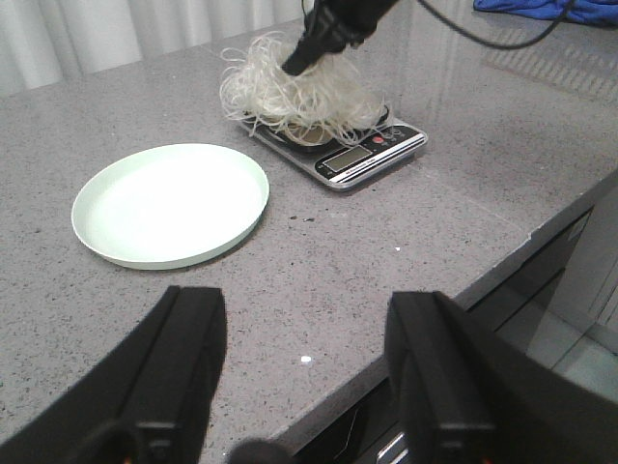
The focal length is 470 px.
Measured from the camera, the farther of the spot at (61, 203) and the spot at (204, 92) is the spot at (204, 92).
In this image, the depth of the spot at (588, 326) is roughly 129.2 cm.
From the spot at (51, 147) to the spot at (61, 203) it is 12.7 cm.
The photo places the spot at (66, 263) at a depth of 41.9 cm.
